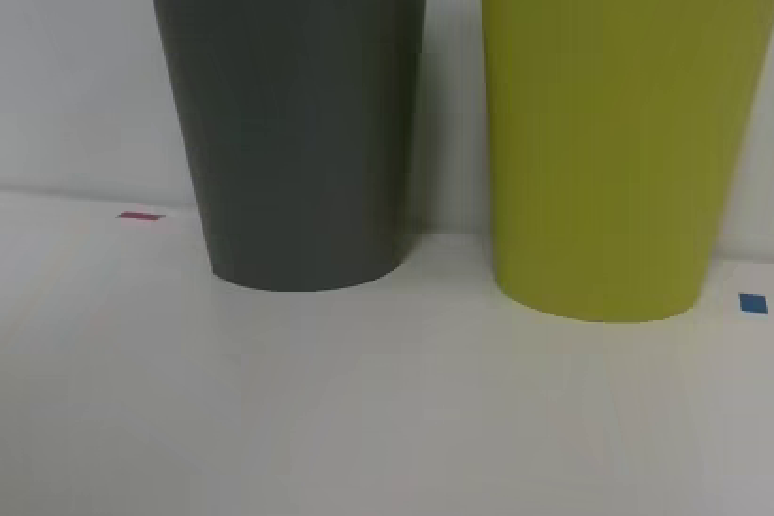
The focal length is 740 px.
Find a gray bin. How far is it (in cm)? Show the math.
Location: (296, 104)
Opposite edges: (179, 116), (411, 121)
Size in pixels = √((411 - 179)² + (121 - 116)²) = 232 px
Real size ≈ 16.4 cm
Depth = focal length × real size / size in pixels = 740 × 16.4 / 232 = 52.3 cm
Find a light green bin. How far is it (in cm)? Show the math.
Location: (616, 121)
Opposite edges: (490, 133), (742, 133)
Size in pixels = 742 - 490 = 252 px
Real size ≈ 16.6 cm
Depth = focal length × real size / size in pixels = 740 × 16.6 / 252 = 48.7 cm
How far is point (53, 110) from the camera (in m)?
0.739
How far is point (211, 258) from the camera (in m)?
0.585
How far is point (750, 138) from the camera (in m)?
0.603
